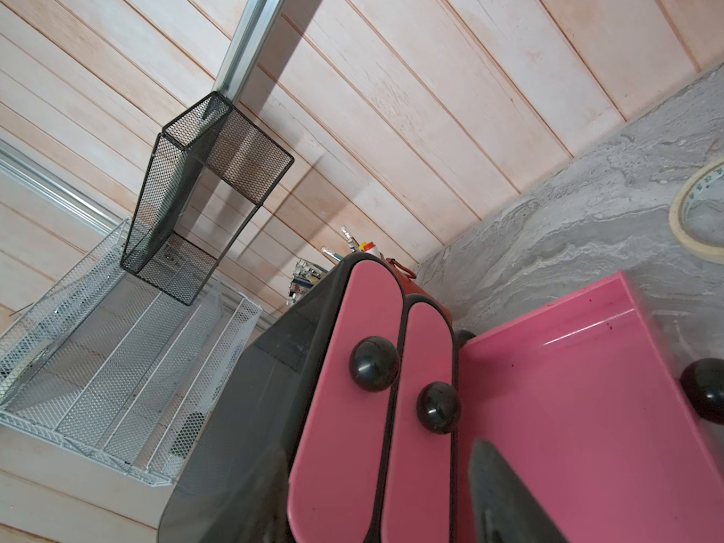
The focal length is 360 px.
1. Please give distance of the spot at 493,56 from the spot at 150,145. Give it in m.
The 3D distance between the spot at 493,56 and the spot at 150,145 comes to 0.593m.
2. Please give distance of the spot at 417,203 from the spot at 253,130. Give it in m.
The 3D distance between the spot at 417,203 and the spot at 253,130 comes to 0.266m.
3. Please give distance of the spot at 155,467 from the spot at 483,450. Give it in m.
The 3D distance between the spot at 155,467 and the spot at 483,450 comes to 0.678m.
